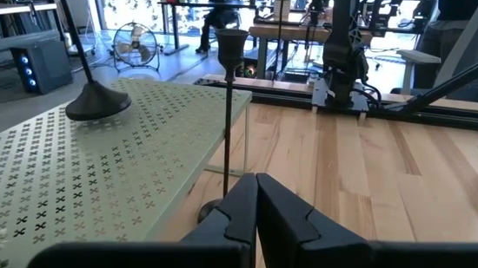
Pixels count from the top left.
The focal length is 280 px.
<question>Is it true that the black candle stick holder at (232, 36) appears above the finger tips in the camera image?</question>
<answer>yes</answer>
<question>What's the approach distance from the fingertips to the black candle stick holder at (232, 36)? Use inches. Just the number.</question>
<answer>7.1</answer>
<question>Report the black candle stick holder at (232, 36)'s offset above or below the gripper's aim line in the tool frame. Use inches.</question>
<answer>2.2 up</answer>
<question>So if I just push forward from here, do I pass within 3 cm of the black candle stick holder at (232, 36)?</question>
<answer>no</answer>
